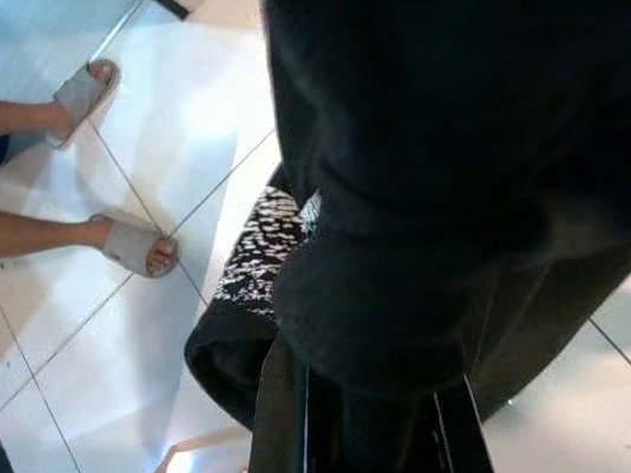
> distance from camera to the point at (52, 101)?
114.9 centimetres.
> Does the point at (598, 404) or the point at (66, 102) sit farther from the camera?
The point at (66, 102).
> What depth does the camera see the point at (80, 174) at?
118.0 centimetres.
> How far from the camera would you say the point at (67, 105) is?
116.5 centimetres.
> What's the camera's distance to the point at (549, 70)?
5.8 centimetres.
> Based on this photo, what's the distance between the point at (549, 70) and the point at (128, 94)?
120.8 centimetres.
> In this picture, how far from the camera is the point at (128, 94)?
112.3 centimetres.
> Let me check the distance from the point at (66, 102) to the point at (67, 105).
0.8 centimetres.
